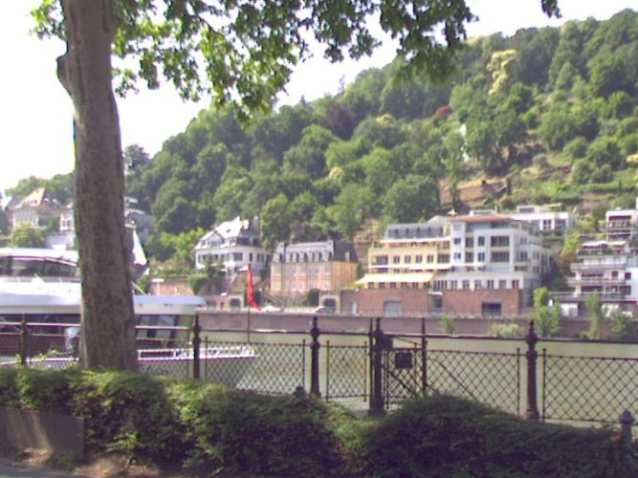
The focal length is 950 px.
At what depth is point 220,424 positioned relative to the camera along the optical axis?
8.15 meters

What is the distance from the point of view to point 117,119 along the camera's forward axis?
12.7m

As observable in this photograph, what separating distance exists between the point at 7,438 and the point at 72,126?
4.18 m

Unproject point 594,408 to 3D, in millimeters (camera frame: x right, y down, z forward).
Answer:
(3058, 1824, 10449)

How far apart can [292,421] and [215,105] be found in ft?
49.8

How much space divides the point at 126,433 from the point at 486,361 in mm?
4553

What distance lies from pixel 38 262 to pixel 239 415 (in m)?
35.9

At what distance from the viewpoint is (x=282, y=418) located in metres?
7.59

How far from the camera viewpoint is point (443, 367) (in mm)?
11753

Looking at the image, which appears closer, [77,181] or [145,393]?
[145,393]

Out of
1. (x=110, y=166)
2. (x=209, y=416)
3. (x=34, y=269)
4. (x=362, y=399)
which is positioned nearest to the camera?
(x=209, y=416)

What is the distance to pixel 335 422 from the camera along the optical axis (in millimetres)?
7422

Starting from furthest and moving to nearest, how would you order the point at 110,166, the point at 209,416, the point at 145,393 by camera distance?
1. the point at 110,166
2. the point at 145,393
3. the point at 209,416

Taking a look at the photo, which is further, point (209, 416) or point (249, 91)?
point (249, 91)

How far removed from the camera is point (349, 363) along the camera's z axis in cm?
1338

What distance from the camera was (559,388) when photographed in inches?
418

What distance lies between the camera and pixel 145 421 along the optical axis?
8789 millimetres

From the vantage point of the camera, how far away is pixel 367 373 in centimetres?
1368

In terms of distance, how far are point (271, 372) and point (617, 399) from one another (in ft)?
17.2

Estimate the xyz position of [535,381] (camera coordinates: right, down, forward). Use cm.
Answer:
(247, 159, 1078)

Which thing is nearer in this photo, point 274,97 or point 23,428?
point 23,428

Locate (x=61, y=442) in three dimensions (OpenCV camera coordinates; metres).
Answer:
(-2.67, 2.05, 9.87)

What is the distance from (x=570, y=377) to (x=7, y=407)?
6275mm
